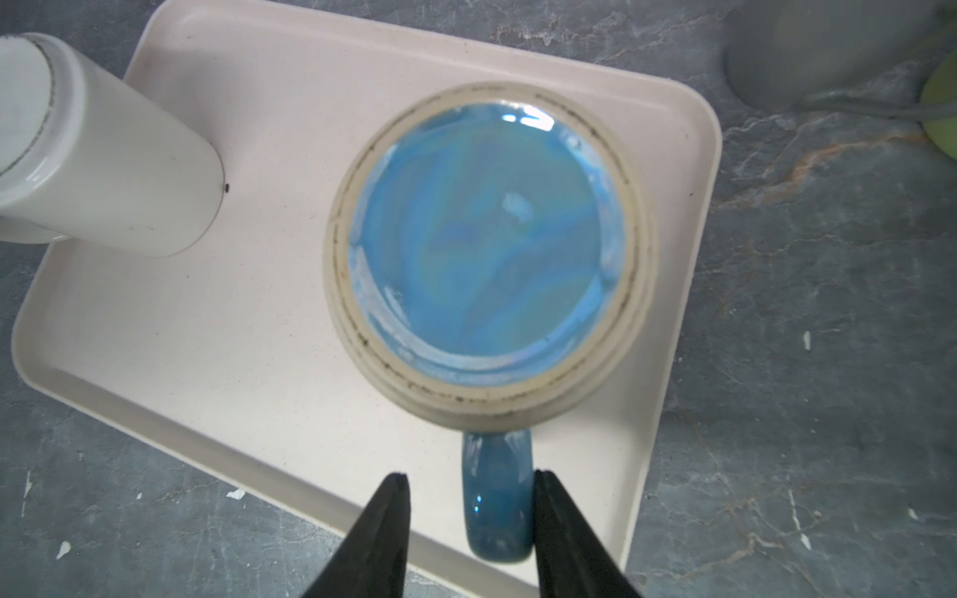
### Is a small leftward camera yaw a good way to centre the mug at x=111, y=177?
Yes.

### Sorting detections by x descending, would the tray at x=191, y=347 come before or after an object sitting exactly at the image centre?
After.

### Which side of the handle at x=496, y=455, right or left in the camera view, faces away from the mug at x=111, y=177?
Right.

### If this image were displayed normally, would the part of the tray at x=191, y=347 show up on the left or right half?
Left.

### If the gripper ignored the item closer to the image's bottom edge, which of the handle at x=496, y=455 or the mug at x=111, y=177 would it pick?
The mug.

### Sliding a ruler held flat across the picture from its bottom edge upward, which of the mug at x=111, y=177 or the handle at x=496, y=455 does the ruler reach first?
The handle.

